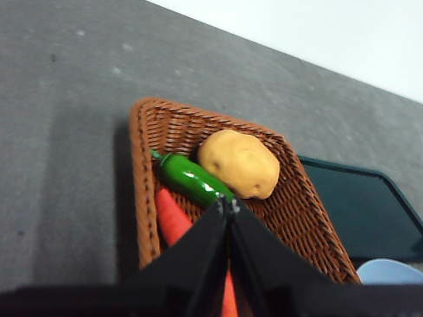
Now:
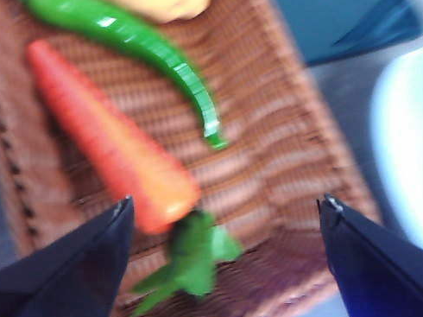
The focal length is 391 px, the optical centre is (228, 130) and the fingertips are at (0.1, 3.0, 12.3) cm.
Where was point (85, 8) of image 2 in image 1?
[198, 175]
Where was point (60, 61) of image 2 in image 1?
[176, 204]
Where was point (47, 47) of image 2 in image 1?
[169, 194]
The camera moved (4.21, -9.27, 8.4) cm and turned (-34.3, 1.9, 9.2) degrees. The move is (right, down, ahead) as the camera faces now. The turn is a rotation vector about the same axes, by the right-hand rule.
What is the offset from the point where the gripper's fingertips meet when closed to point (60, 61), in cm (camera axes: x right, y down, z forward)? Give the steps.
Match in image 1: (176, 204)
Lens distortion: small
Corrected for the turn = (176, 204) rotated by (34.3, -1.9, -9.2) degrees = (152, -30)
Shift in x = 152 - 60 = 92 px
Pixels from centre = 152 - 228 = -76 px
Depth = (focal length * move right - pixels from centre * move ahead) / shift = (391 * 4.21 - (-76) * 8.4) / 92 = (1646.11 - (-638.4)) / 92 = 2284.51 / 92 = 24.8 cm
Right of the camera = (x - centre x) * depth / focal length = (60 - 228) * 24.8 / 391 = -10.7 cm
Down from the camera = (y - centre y) * depth / focal length = (61 - 130) * 24.8 / 391 = -4.4 cm
Offset = (right, down, depth) - fingertips = (-10.7, -4.4, 24.8) - (0.1, 3.0, 12.3) = (-10.8, -7.4, 12.5) cm
Between the fingers? no
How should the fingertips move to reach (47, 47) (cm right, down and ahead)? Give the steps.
Match in image 1: (169, 194)
Lens distortion: small
Corrected for the turn = (169, 194) rotated by (34.3, -1.9, -9.2) degrees = (142, -40)
Shift in x = 142 - 47 = 95 px
Pixels from centre = 142 - 228 = -86 px
Depth = (focal length * move right - pixels from centre * move ahead) / shift = (391 * 4.21 - (-86) * 8.4) / 95 = (1646.11 - (-722.4)) / 95 = 2368.51 / 95 = 24.9 cm
Right of the camera = (x - centre x) * depth / focal length = (47 - 228) * 24.9 / 391 = -11.5 cm
Down from the camera = (y - centre y) * depth / focal length = (47 - 130) * 24.9 / 391 = -5.3 cm
Offset = (right, down, depth) - fingertips = (-11.5, -5.3, 24.9) - (0.1, 3.0, 12.3) = (-11.6, -8.3, 12.6) cm
Between the fingers? no
